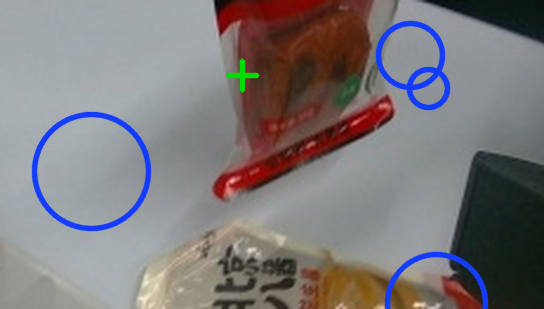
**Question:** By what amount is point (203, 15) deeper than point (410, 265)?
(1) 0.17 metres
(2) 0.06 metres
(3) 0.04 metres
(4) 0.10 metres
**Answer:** 1

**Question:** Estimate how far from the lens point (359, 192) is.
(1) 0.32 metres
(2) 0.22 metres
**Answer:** 1

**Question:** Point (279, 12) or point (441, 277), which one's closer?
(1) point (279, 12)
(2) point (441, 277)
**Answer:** 1

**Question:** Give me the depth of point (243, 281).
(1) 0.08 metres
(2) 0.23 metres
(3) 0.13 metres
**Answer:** 2

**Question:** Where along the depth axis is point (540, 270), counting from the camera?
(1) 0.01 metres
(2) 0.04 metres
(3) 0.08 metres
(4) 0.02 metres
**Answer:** 3

